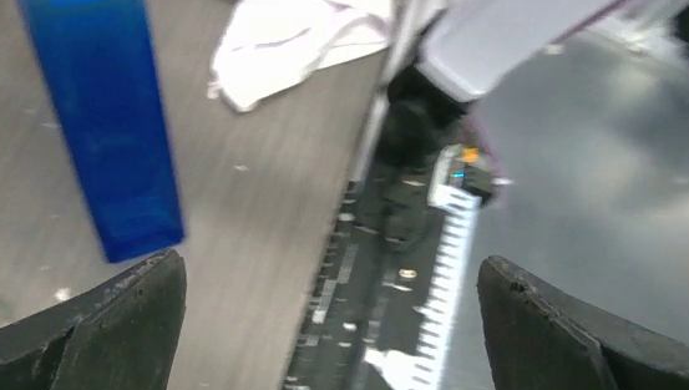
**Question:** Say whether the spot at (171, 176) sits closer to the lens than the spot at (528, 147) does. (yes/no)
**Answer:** yes

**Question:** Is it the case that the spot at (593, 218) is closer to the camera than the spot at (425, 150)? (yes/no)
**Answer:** no

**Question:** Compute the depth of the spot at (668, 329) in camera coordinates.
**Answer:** about 0.556 m

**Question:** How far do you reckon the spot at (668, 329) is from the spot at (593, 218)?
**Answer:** about 0.135 m

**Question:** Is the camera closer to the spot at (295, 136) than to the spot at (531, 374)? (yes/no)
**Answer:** no

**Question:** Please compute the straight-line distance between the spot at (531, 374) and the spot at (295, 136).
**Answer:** about 0.443 m

